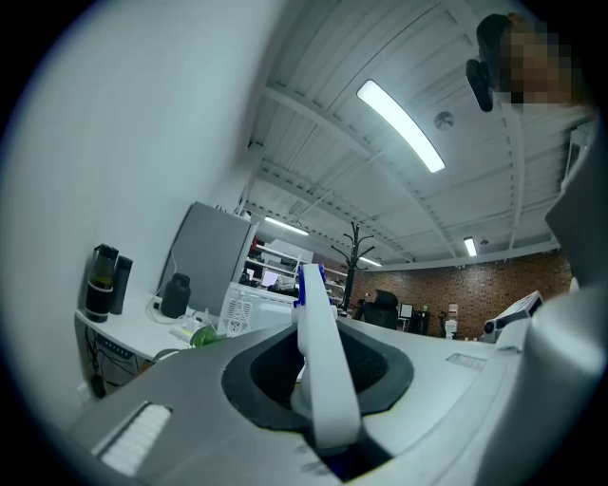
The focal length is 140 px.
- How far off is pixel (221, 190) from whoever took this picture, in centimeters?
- Approx. 144.2 centimeters.
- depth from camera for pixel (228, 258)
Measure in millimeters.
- Approx. 953 millimeters.
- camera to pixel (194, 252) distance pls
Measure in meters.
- Approx. 0.850 meters.
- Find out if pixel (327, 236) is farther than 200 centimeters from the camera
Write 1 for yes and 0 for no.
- 1
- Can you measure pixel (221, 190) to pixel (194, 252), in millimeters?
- Approx. 908 millimeters.
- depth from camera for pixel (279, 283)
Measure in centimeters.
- Approx. 189.3 centimeters.
